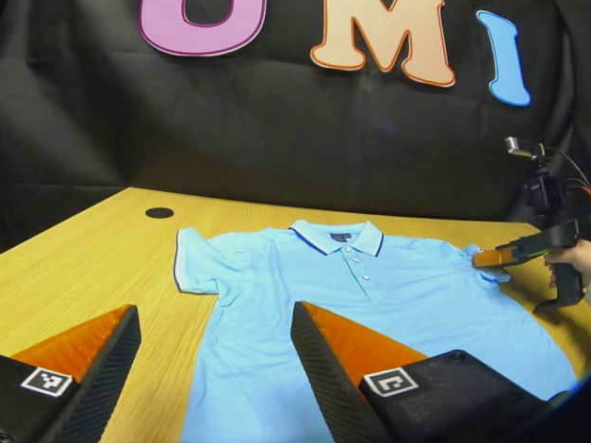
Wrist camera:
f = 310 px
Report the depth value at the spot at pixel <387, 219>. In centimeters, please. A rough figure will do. 64
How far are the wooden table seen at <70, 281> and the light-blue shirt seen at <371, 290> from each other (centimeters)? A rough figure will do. 36
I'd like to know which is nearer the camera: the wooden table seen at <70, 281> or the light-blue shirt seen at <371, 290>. wooden table
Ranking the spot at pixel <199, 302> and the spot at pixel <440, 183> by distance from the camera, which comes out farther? spot at pixel <440, 183>
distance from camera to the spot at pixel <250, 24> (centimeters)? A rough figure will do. 46
